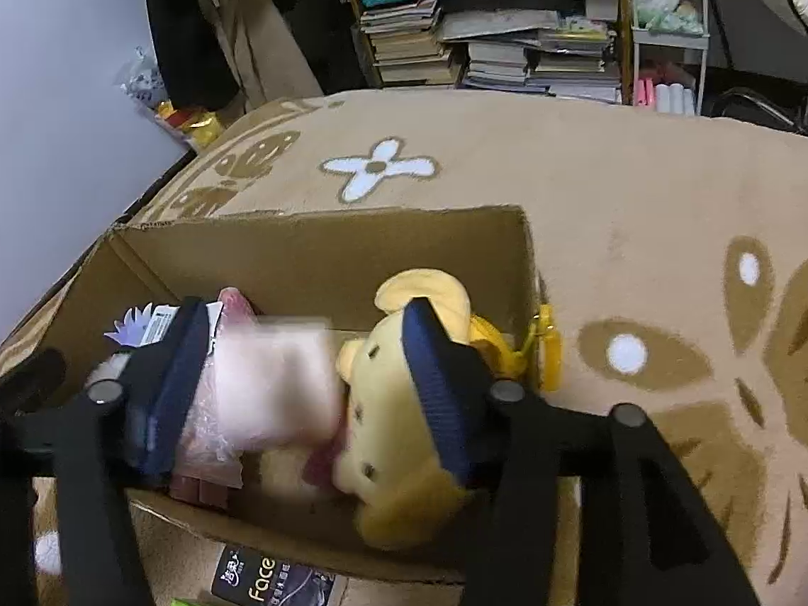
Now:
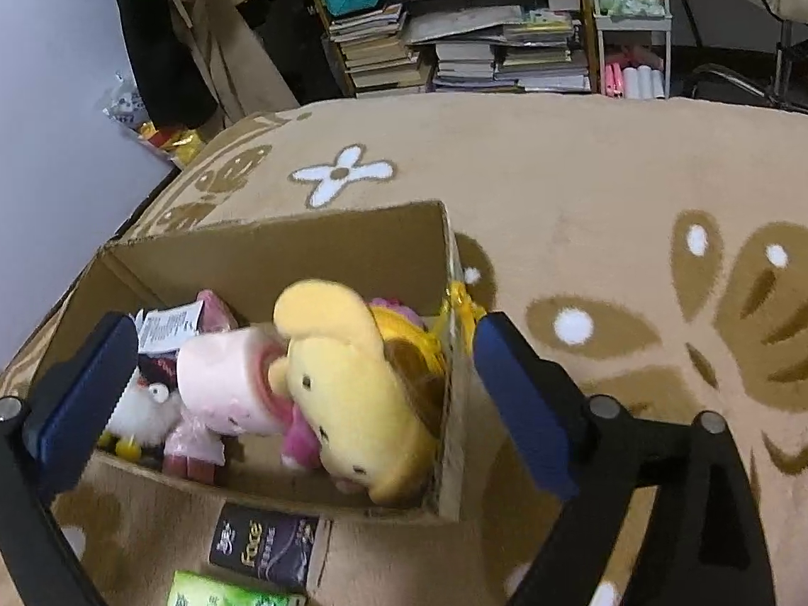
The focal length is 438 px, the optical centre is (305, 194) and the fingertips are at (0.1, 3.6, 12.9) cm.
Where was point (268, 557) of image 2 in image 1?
[281, 594]
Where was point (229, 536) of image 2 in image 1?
[236, 567]
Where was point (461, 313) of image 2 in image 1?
[548, 341]
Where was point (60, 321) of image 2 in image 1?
[60, 305]
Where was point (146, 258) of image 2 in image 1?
[161, 245]
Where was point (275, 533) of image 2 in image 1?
[290, 569]
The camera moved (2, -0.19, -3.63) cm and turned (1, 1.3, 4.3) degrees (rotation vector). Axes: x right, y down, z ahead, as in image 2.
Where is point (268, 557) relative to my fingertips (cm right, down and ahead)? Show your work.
In image 1: (281, 594)
Lens distortion: too large to triangulate
Depth ≈ 18.0 cm
Right of the camera ≈ -2.1 cm
Down from the camera ≈ 20.1 cm
From the fingertips = (right, down, depth) - fingertips = (-2.1, 20.1, 18.0) - (0.1, 3.6, 12.9) = (-2.2, 16.5, 5.1) cm
Is that point where the fingertips would close? no
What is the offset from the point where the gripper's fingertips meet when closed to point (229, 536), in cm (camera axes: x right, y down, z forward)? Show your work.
In image 1: (236, 567)
Lens distortion: too large to triangulate
Depth ≈ 19.6 cm
Right of the camera ≈ -4.5 cm
Down from the camera ≈ 20.1 cm
From the fingertips = (right, down, depth) - fingertips = (-4.5, 20.1, 19.6) - (0.1, 3.6, 12.9) = (-4.6, 16.5, 6.7) cm
Is that point where the fingertips would close? no
